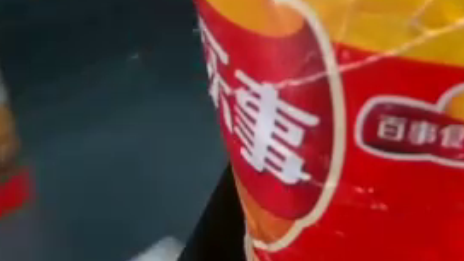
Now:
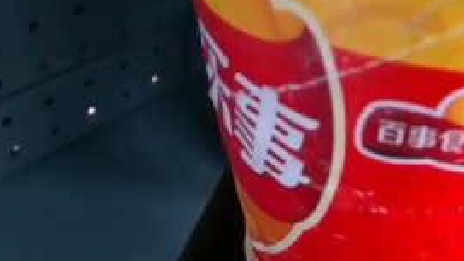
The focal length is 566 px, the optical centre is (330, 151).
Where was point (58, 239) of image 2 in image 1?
[147, 145]
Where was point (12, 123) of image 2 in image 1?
[120, 73]
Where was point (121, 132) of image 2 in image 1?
[185, 89]
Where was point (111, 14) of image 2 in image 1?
[180, 5]
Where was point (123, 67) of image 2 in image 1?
[186, 43]
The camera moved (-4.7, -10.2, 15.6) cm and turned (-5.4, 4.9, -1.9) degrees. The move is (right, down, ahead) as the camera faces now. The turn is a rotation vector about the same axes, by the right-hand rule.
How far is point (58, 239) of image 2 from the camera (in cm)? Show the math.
Same point in image 1: (147, 145)
Lens distortion: small
Without the rotation = (147, 145) rotated by (5.4, -4.9, 1.9) degrees = (92, 83)
Shift in y = 83 − 239 = -156 px
Pixels from centre = 83 − 151 = -68 px
Depth = (focal length × move down − pixels from centre × move ahead) ÷ shift = (566 × (-10.2) − (-68) × 15.6) ÷ (-156) = (-5773.2 − (-1060.8)) ÷ (-156) = -4712.4 ÷ (-156) = 30.2 cm
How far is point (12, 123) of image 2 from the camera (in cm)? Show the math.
Same point in image 1: (120, 73)
Lens distortion: small
Without the rotation = (120, 73) rotated by (5.4, -4.9, 1.9) degrees = (62, 6)
Shift in y = 6 − 123 = -117 px
Pixels from centre = 6 − 151 = -145 px
Depth = (focal length × move down − pixels from centre × move ahead) ÷ shift = (566 × (-10.2) − (-145) × 15.6) ÷ (-117) = (-5773.2 − (-2262)) ÷ (-117) = -3511.2 ÷ (-117) = 30.0 cm
